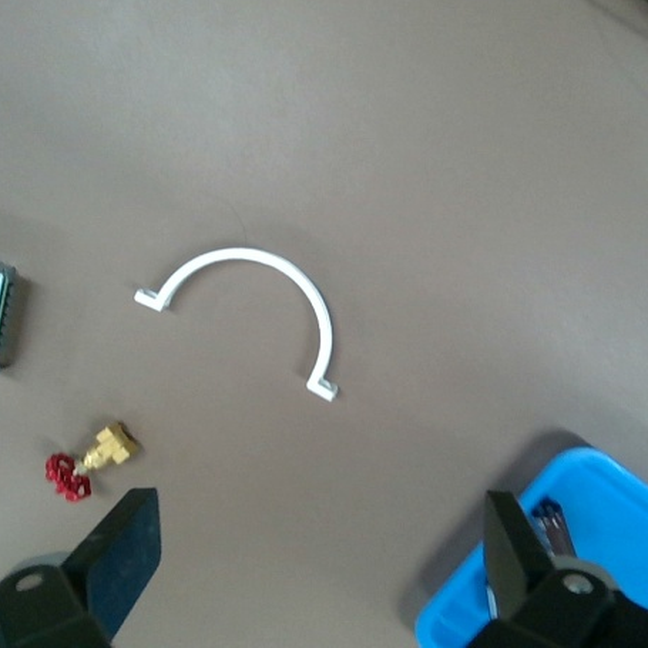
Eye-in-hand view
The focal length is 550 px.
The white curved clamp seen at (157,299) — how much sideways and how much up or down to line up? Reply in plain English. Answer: 16.6 cm left and 4.5 cm up in the gripper's own frame.
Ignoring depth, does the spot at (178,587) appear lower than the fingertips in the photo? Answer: Yes.
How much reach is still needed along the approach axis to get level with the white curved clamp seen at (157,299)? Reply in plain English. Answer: 32.8 cm from the fingertips.
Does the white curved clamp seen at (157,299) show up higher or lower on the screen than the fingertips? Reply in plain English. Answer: The white curved clamp seen at (157,299) is higher in the picture.
